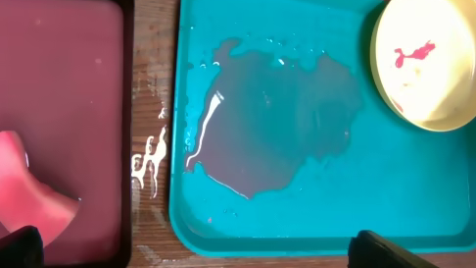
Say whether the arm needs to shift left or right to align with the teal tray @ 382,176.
right
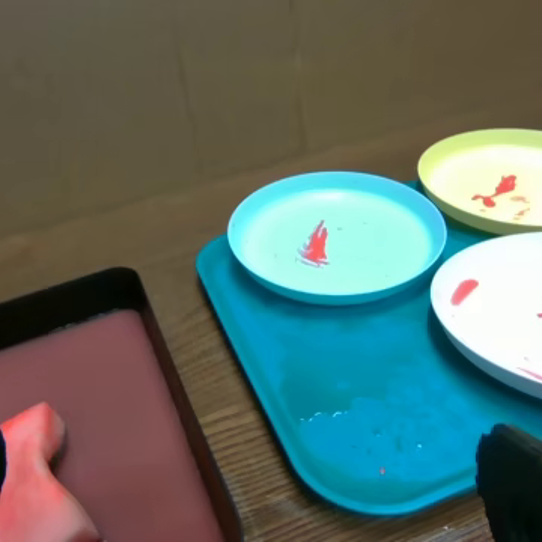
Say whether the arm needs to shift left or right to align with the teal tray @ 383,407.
right
